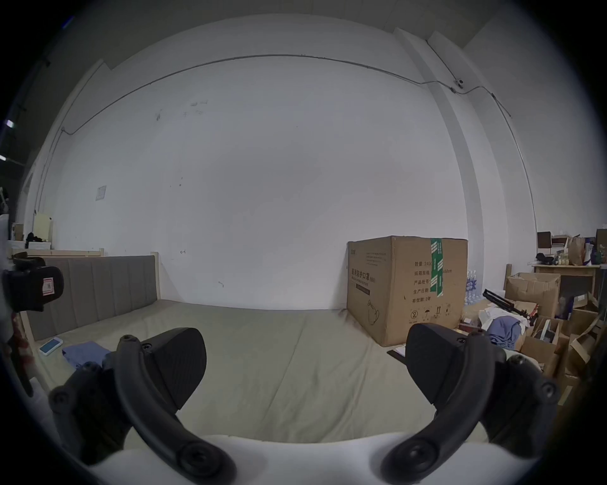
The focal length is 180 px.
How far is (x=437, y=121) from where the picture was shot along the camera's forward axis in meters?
1.41

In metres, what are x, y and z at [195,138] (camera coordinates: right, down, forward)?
(-0.956, -0.931, 1.233)

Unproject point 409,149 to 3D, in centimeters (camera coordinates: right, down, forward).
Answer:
(100.2, -88.7, 136.0)

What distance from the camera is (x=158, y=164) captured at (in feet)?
3.91

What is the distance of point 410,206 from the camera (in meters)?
1.34

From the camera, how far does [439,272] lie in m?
0.69

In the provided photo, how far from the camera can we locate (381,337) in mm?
696

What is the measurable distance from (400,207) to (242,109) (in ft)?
5.36

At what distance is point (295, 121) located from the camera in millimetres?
1300

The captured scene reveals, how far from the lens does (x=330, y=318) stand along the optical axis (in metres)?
1.06

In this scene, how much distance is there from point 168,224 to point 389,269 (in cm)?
155.1

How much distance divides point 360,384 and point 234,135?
5.749 feet

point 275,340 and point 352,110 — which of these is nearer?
point 275,340

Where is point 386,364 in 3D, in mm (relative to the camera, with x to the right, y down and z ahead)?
(310, 452, 524)

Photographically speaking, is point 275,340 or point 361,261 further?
point 361,261

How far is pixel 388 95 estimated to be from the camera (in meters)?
1.37

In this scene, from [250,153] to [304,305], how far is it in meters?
1.23

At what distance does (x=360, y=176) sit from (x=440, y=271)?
939 mm

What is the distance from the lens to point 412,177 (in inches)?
53.21

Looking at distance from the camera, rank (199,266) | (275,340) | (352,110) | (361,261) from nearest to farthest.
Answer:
1. (275,340)
2. (361,261)
3. (199,266)
4. (352,110)

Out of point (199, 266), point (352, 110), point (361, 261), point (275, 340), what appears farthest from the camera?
point (352, 110)

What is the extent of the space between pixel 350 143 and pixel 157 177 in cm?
172.0

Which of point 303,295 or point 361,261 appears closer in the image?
point 361,261
